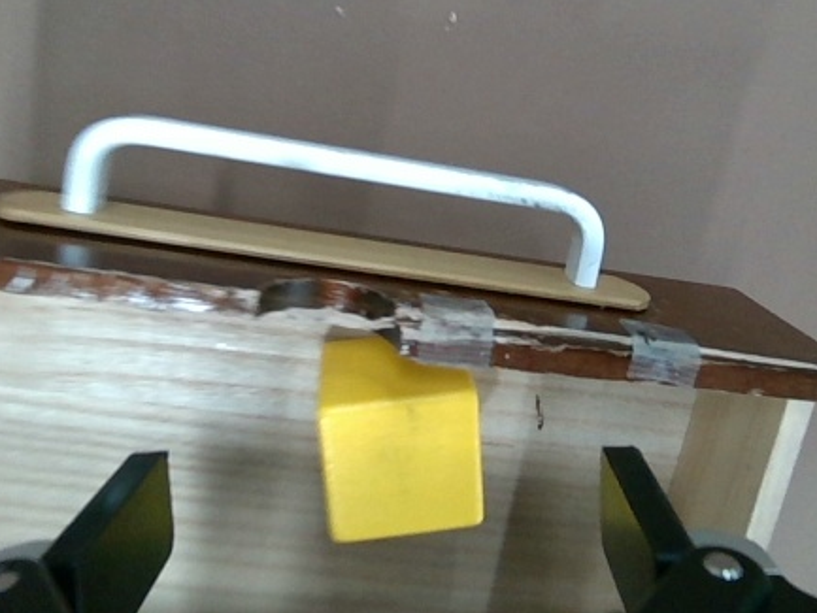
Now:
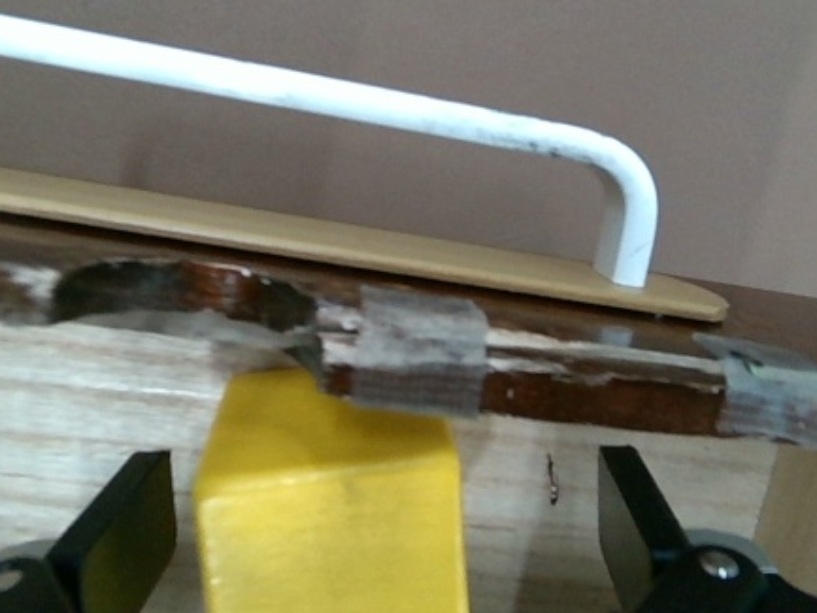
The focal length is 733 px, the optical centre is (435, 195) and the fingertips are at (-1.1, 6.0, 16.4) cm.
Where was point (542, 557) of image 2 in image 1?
[532, 464]
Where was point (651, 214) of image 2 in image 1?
[600, 242]
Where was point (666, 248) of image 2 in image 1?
[636, 238]
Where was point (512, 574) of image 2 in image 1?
[511, 476]
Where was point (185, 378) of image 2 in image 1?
[293, 344]
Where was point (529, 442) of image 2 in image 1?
[523, 386]
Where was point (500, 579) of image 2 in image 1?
[504, 479]
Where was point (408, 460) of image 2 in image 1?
[446, 395]
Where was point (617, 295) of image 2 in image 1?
[577, 294]
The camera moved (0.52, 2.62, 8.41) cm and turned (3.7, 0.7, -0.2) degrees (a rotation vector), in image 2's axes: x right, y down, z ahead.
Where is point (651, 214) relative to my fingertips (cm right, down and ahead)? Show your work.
Same point in image 1: (600, 242)
Lens distortion: small
Corrected for the turn = (600, 242) rotated by (-3.7, -0.7, 0.2) degrees = (591, 290)
Shift in y = 290 - 214 = 76 px
Pixels from centre = 290 - 195 = 95 px
Depth = (focal length · move down - pixels from centre · move ahead) / shift = (733 · 2.62 - 95 · 8.41) / 76 = (1920.46 - 798.95) / 76 = 1121.51 / 76 = 14.8 cm
Right of the camera = (x - centre x) · depth / focal length = (651 - 435) · 14.8 / 733 = 4.4 cm
Down from the camera = (y - centre y) · depth / focal length = (214 - 195) · 14.8 / 733 = 0.4 cm
Offset = (right, down, depth) - fingertips = (4.4, 0.4, 14.8) - (-1.1, 6.0, 16.4) = (5.5, -5.6, -1.6) cm
Would closing now pinch that exact spot? no
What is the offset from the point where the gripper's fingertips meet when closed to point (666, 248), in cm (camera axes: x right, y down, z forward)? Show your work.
Same point in image 1: (636, 238)
Lens distortion: small
Corrected for the turn = (636, 238) rotated by (-3.7, -0.7, 0.2) degrees = (627, 286)
Shift in x = 627 - 666 = -39 px
Pixels from centre = 627 - 435 = 192 px
Depth = (focal length · move right - pixels from centre · move ahead) / shift = (733 · 0.52 - 192 · 8.41) / (-39) = (381.16 - 1614.72) / (-39) = -1233.56 / (-39) = 31.6 cm
Right of the camera = (x - centre x) · depth / focal length = (666 - 435) · 31.6 / 733 = 10.0 cm
Down from the camera = (y - centre y) · depth / focal length = (248 - 195) · 31.6 / 733 = 2.3 cm
Offset = (right, down, depth) - fingertips = (10.0, 2.3, 31.6) - (-1.1, 6.0, 16.4) = (11.1, -3.7, 15.2) cm
Would closing now pinch that exact spot? no
